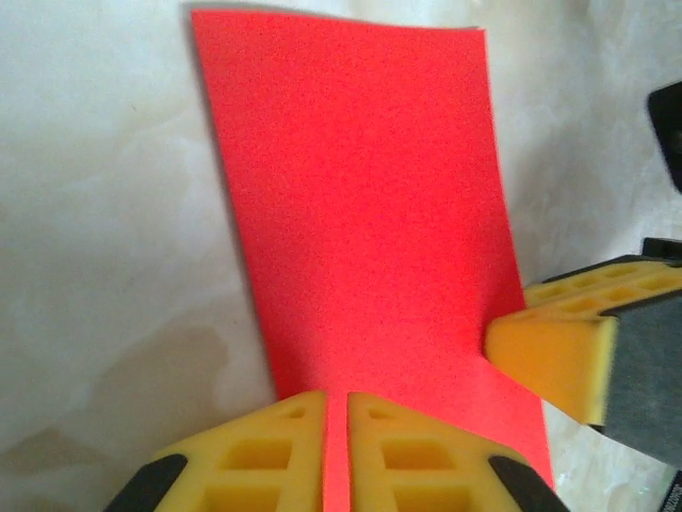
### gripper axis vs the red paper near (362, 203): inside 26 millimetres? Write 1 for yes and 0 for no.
0

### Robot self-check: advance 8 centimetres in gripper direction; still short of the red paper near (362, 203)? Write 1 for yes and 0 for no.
0

